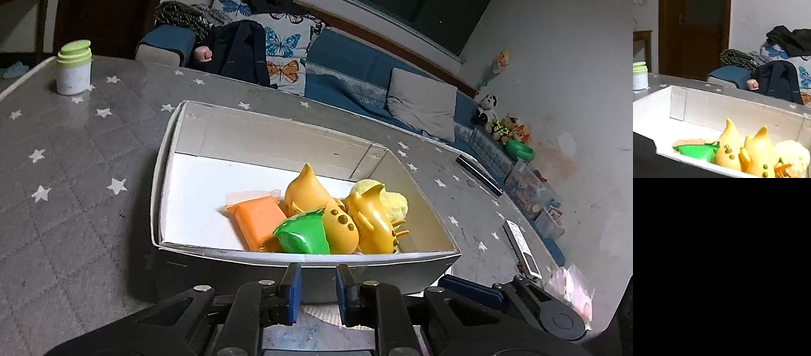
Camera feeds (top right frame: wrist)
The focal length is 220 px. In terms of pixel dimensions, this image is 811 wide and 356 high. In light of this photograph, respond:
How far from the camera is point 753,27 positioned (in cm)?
205.8

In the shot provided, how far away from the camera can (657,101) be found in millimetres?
364

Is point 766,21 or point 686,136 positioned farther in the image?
point 766,21

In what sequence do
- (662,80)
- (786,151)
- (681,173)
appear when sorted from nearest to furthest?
(681,173) < (786,151) < (662,80)

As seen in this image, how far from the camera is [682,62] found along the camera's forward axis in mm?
2635

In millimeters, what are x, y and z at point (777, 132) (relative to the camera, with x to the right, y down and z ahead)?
(96, 71, 358)

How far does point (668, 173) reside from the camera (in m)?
0.203

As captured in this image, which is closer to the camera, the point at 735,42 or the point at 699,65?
the point at 735,42

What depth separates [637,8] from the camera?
2.482 metres

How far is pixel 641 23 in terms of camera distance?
8.236ft

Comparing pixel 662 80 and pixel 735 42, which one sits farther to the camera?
pixel 735 42

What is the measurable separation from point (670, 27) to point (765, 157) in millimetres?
2482

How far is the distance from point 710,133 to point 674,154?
0.183m

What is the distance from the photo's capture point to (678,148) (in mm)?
250

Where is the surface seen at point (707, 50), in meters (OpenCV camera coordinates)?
(-0.157, -0.448, 2.462)

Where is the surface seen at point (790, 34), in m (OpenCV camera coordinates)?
(0.584, -0.488, 1.759)

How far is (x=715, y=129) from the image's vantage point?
39.3 cm

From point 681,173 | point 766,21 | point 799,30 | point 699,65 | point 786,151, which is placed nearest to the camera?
point 681,173

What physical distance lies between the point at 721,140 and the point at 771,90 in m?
1.087

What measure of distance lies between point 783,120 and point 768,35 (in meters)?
1.624

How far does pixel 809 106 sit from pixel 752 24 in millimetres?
983

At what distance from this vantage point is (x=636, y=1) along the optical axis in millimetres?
2458

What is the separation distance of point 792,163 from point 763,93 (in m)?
1.114
